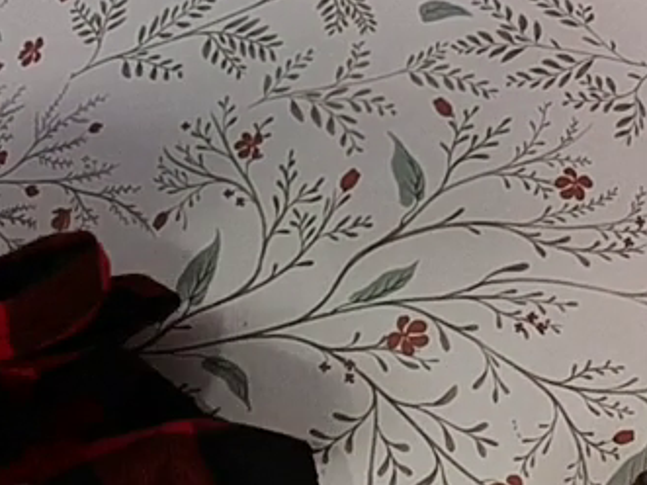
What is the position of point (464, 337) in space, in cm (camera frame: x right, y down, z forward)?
(5.4, 3.7, 25.3)

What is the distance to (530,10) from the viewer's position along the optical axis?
0.278 m

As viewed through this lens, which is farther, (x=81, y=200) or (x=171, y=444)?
(x=81, y=200)

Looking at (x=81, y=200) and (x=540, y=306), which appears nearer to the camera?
(x=540, y=306)

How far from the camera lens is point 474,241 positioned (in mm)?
260

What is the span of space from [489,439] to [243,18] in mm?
216

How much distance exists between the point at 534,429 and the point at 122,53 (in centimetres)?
25.4

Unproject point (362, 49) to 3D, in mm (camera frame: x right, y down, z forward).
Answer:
(17, -85, 288)

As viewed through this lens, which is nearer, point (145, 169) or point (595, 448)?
point (595, 448)

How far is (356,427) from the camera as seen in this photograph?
252 mm

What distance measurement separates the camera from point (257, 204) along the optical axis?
280 millimetres

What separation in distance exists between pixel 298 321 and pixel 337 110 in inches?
3.60

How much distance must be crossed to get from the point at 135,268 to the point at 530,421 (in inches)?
6.91

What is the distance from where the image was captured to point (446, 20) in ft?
0.932

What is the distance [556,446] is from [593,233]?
0.279 feet

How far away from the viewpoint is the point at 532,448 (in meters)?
0.238

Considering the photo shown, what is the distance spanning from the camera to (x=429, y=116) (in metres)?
0.275

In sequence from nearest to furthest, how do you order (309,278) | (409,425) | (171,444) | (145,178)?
(171,444) < (409,425) < (309,278) < (145,178)

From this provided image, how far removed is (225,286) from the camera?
0.275 m

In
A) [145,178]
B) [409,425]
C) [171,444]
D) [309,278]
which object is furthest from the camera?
[145,178]

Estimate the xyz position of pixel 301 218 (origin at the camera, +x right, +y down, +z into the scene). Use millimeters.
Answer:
(-9, -10, 275)

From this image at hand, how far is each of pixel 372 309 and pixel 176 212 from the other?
0.095 m

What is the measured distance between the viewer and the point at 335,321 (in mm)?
263
